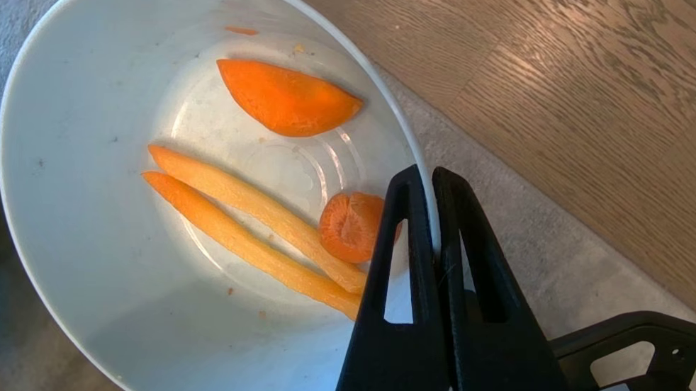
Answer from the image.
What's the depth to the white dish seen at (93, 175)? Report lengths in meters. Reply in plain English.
The estimated depth of the white dish seen at (93, 175) from the camera is 0.14 meters.
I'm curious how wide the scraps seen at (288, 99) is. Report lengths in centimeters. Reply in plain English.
The breadth of the scraps seen at (288, 99) is about 2 centimeters.
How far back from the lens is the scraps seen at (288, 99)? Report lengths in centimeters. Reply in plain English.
The scraps seen at (288, 99) lies at roughly 14 centimeters from the camera.
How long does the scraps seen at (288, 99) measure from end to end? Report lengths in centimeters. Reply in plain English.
The length of the scraps seen at (288, 99) is about 4 centimeters.
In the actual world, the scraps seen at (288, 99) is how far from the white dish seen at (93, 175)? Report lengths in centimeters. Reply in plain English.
distance from the scraps seen at (288, 99) to the white dish seen at (93, 175) is roughly 7 centimeters
